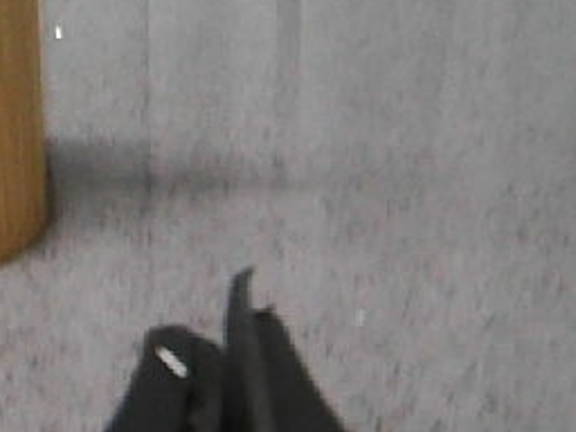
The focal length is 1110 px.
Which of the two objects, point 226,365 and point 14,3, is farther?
point 14,3

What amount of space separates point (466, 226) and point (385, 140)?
7.9cm

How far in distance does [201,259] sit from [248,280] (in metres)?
0.036

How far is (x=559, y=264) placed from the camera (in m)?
0.378

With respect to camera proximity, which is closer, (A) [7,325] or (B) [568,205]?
(A) [7,325]

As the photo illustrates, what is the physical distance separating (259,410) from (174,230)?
298 mm

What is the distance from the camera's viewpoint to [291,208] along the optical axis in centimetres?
40.7

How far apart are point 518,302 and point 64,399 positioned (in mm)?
143

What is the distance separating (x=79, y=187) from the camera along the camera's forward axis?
418 millimetres

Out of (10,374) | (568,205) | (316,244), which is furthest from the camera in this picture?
(568,205)

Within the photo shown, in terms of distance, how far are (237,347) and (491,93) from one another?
0.426 m

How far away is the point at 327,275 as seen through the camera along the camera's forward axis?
36.6 centimetres

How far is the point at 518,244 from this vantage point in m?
0.388

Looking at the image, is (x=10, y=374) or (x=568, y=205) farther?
(x=568, y=205)

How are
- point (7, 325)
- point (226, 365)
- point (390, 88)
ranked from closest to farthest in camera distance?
point (226, 365) < point (7, 325) < point (390, 88)

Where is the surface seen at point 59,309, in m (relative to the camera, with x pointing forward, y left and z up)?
(0.343, 0.071, -0.029)

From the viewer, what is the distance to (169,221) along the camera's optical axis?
1.299 ft

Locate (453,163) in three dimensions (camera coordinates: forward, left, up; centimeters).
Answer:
(44.6, -6.5, 2.1)

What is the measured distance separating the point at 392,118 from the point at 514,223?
0.102m

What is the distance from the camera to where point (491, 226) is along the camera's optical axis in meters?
0.399

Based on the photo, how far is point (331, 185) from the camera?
0.425m

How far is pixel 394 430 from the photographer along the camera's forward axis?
29.8cm

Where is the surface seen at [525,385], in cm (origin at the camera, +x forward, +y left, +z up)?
(31.7, -6.4, -4.6)
